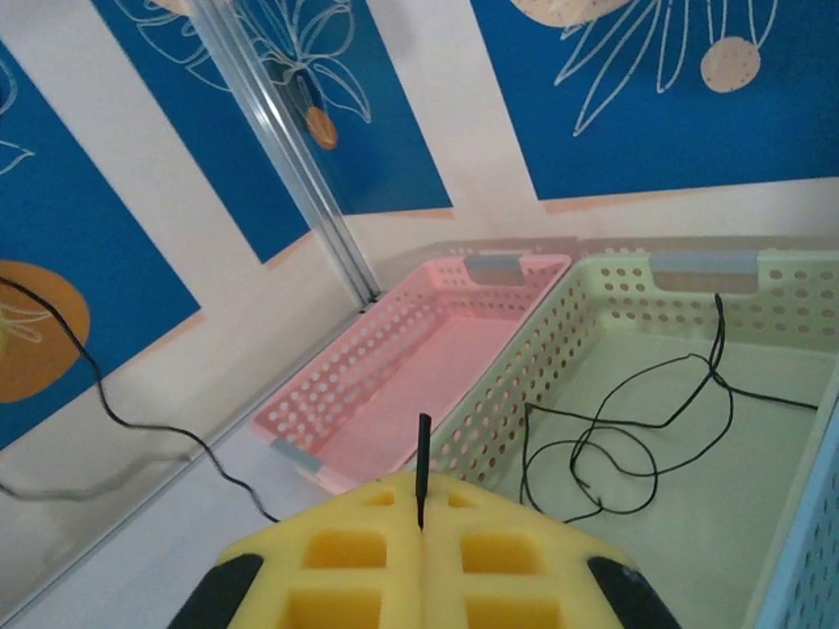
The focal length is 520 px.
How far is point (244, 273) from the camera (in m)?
0.754
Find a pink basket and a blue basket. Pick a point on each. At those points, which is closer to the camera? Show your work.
Pink basket: pixel (421, 347), depth ≈ 62.5 cm
Blue basket: pixel (802, 595), depth ≈ 21.4 cm
Comparison: 21.4 < 62.5
Answer: blue basket
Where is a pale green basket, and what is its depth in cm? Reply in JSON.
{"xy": [645, 304], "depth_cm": 46.0}
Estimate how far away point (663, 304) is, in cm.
44.7
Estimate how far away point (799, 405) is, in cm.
34.9
